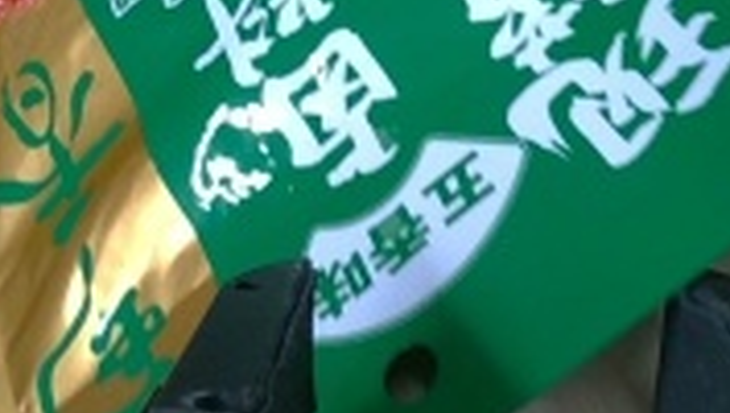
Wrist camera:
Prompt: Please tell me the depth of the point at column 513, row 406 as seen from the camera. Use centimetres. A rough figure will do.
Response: Maybe 10 centimetres.

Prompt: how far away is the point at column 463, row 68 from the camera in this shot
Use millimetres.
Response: Roughly 131 millimetres from the viewpoint.

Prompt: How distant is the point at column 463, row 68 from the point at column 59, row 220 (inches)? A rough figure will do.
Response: Straight line: 3 inches.

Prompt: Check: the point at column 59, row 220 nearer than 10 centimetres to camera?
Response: No

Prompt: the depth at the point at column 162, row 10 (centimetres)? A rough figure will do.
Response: It's about 17 centimetres away.

